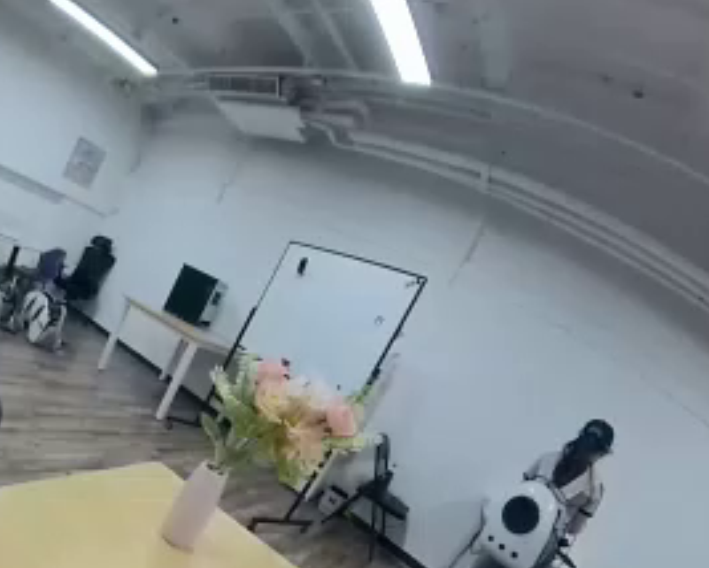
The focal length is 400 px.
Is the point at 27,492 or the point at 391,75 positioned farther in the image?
the point at 391,75

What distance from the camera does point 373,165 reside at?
4.15 m

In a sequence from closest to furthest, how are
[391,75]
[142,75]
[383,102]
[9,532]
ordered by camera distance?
[9,532] < [391,75] < [383,102] < [142,75]

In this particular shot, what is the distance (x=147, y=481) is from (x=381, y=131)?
3780 mm

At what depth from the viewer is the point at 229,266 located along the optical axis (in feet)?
13.62

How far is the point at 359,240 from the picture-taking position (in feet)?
12.82

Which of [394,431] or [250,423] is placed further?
[394,431]

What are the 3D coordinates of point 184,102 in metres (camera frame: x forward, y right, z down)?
(5.110, -2.003, -2.512)

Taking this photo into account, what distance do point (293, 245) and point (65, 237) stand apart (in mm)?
3126

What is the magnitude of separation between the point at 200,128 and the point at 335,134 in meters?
2.03

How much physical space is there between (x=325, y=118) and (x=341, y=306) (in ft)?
6.66

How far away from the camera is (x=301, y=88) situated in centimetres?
387.7

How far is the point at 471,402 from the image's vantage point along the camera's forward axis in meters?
3.19

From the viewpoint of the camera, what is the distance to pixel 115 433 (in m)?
2.15

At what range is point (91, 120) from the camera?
169.76 inches

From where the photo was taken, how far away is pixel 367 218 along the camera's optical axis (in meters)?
3.97

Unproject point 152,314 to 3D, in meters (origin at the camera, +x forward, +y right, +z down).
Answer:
(3.087, -1.632, 0.186)

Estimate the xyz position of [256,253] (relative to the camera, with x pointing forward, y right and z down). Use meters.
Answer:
(4.125, -0.956, -0.331)

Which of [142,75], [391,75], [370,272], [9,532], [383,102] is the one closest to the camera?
[9,532]

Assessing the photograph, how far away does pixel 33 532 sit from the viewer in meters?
0.29

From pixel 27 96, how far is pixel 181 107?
2.06 meters

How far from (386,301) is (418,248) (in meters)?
1.27
